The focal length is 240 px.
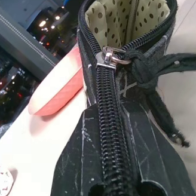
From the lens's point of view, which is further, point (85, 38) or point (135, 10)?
point (135, 10)

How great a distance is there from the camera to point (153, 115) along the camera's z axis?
0.390ft

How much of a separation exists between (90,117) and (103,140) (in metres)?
0.012

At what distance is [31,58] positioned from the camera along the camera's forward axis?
0.795 m

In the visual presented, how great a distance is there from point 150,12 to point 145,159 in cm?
13.0

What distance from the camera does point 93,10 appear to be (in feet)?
0.511

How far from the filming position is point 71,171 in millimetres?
63

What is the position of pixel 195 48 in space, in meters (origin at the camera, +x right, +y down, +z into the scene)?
(0.091, -0.047, 0.226)

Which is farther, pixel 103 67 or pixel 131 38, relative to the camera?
pixel 131 38

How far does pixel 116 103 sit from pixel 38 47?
75.8 cm

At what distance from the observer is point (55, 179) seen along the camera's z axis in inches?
2.46

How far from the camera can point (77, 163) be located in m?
0.064

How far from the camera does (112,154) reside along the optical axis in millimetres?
63

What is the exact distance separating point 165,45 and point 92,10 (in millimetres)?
56

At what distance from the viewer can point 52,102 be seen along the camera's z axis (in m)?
0.381

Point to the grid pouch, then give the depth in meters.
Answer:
(127,24), 0.180 meters

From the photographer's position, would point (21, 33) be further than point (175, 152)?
Yes

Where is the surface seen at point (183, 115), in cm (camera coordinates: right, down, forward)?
(6.2, 1.3, 17.7)
